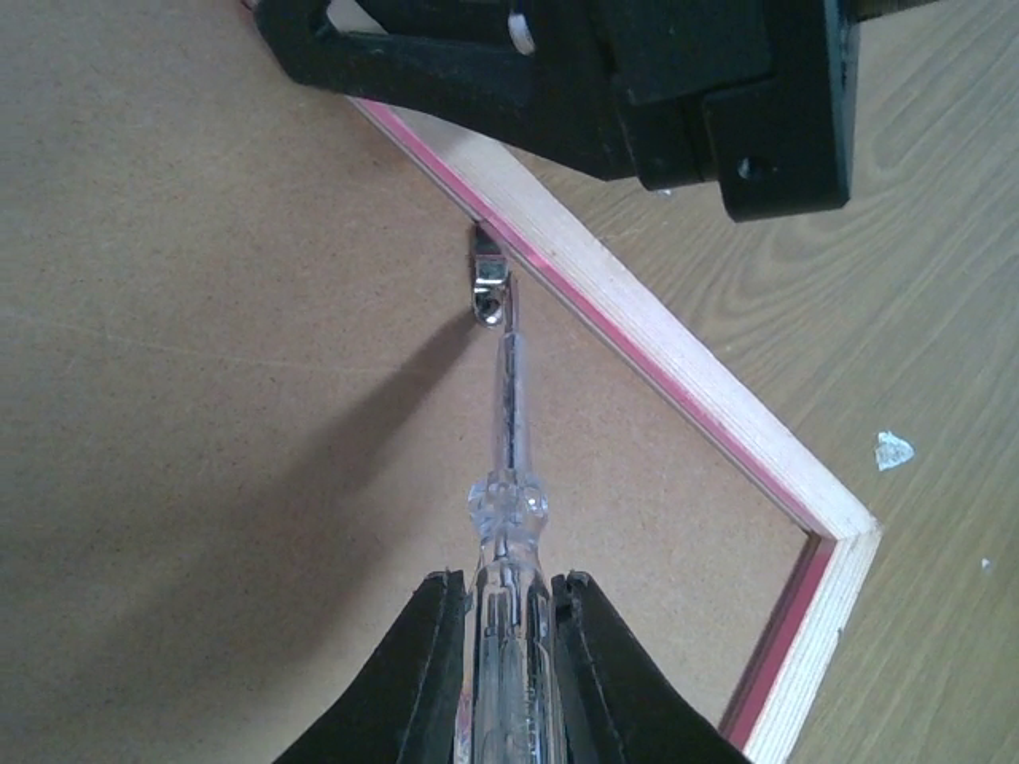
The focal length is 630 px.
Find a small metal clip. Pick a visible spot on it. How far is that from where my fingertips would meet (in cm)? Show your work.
Where the fingertips would meet: pixel (512, 612), depth ≈ 9.5 cm
Small metal clip: pixel (489, 266), depth ≈ 15.1 cm
Forward = object depth - fingertip depth = 15.1 - 9.5 = 5.6 cm
Right of the fingertips ≈ -0.5 cm
Down from the fingertips ≈ -6.4 cm
Total distance = √(forward² + right² + down²) = √(5.6² + (-0.5)² + (-6.4)²) = 8.5 cm
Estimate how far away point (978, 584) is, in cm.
21.9
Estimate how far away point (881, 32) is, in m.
0.232
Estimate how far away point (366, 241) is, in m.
0.144
